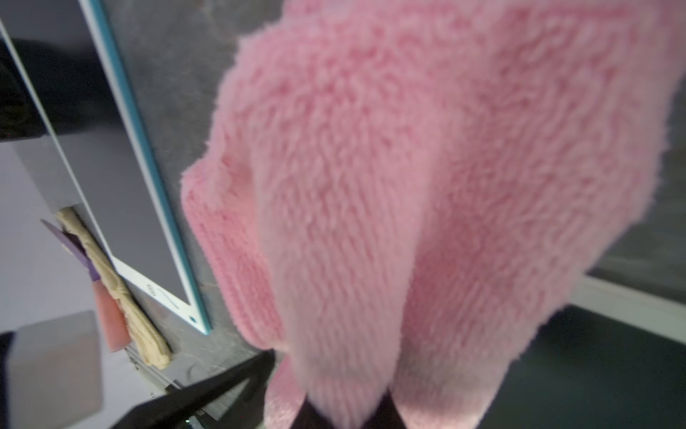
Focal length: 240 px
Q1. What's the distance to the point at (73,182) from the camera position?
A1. 24.9 cm.

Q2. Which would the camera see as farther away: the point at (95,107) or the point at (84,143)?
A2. The point at (84,143).

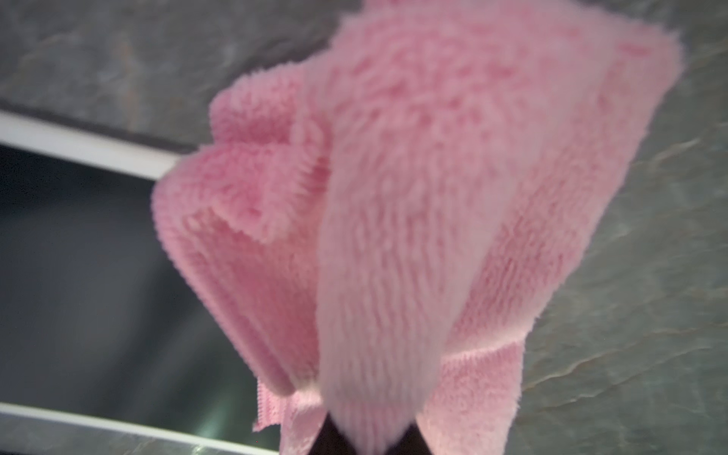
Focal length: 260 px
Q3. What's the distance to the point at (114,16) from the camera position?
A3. 6.8 cm.

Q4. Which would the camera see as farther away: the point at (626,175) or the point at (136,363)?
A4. The point at (136,363).

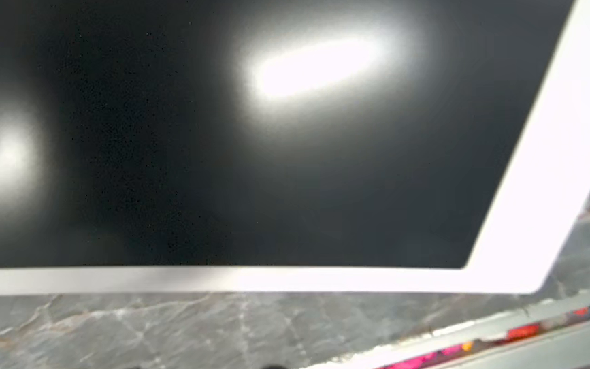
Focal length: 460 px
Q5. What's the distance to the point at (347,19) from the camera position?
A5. 9.8 cm.

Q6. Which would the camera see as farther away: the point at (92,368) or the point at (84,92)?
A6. The point at (92,368).

